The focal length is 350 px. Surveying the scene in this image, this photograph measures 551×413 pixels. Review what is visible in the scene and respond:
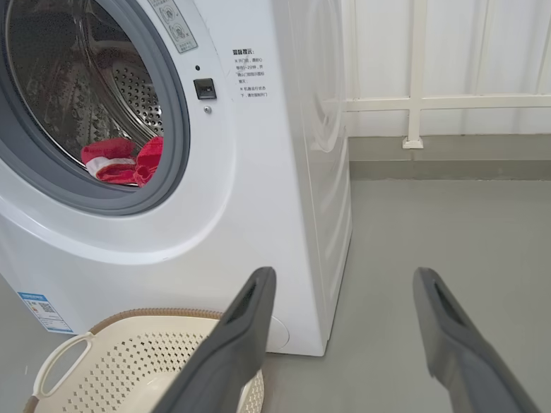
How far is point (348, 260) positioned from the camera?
834mm

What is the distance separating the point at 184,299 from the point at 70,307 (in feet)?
0.844

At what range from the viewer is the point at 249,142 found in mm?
412

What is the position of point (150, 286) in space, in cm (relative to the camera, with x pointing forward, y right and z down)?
(58.9, -20.2, 13.3)

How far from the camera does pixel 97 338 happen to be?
57.1 cm

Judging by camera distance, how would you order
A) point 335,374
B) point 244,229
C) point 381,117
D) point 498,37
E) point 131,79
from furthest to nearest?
point 381,117
point 498,37
point 131,79
point 335,374
point 244,229

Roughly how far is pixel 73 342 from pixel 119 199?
0.739ft

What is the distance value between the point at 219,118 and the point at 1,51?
0.362m

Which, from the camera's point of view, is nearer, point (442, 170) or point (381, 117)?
point (442, 170)

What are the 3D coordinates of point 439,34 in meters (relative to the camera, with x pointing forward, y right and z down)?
(1.137, 0.542, -0.574)

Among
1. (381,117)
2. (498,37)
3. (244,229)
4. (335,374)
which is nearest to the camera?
(244,229)

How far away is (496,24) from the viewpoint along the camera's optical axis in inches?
42.21

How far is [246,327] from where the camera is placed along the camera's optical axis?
7.8 centimetres

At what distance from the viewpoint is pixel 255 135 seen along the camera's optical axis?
404 mm

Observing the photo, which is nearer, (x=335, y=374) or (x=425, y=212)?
(x=335, y=374)

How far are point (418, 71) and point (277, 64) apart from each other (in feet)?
3.127

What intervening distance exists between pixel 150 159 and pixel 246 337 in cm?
55.2

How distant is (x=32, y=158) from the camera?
579mm

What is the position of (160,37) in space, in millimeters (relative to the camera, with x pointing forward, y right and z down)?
(409, -119, -177)

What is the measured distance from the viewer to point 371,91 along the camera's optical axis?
1.269m

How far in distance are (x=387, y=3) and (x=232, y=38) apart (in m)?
0.998

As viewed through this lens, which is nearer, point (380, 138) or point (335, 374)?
point (335, 374)

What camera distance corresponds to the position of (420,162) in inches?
45.14
